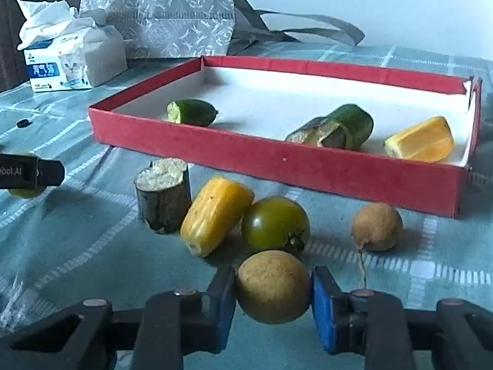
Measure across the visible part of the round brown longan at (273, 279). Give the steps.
Real size ~ 2.4 cm
Edge pixels: (273, 250), (273, 324)
Apparent size = 324 - 250 = 74 px
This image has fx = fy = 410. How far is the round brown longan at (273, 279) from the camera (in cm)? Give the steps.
Depth = focal length * real size / apparent size = 410 * 2.4 / 74 = 13.3 cm
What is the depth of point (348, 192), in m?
0.257
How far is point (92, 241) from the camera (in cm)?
23.6
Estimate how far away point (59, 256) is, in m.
0.222
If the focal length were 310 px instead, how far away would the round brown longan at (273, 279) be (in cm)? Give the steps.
Depth = focal length * real size / apparent size = 310 * 2.4 / 74 = 10.1 cm
